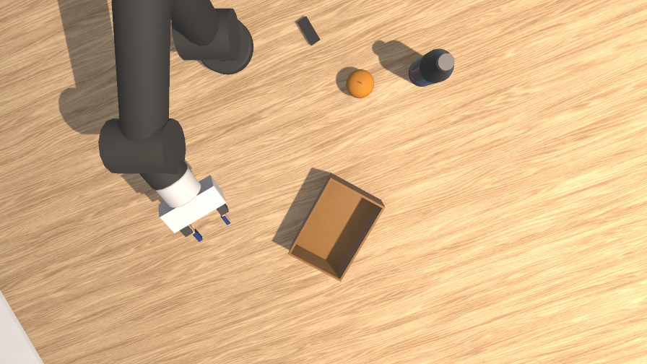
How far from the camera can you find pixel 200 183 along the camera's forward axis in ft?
2.344

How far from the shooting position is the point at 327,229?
91.6 cm

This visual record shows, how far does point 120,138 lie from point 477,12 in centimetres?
77.6

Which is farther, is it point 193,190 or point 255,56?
point 255,56

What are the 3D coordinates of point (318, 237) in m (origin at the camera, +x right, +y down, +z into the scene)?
(-0.012, 0.140, 0.921)

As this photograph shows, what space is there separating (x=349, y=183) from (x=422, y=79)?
290 mm

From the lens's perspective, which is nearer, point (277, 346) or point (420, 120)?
point (420, 120)

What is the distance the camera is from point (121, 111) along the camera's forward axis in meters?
0.565

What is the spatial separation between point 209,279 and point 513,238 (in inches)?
30.91

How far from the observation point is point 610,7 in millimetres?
809

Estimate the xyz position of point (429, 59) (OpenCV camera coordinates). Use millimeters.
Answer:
(204, -236, 703)

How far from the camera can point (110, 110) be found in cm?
87.6

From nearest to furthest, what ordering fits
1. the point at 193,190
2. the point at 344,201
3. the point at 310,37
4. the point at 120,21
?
1. the point at 120,21
2. the point at 193,190
3. the point at 310,37
4. the point at 344,201

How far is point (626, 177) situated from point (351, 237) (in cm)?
67.8

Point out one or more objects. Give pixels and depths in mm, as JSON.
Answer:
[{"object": "bin", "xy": [336, 227], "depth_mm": 915}, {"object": "block", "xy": [308, 30], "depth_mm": 820}, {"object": "bottle", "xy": [432, 68], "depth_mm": 698}]

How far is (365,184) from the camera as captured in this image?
2.939 feet

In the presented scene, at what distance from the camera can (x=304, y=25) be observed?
32.23 inches

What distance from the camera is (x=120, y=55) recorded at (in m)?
0.513
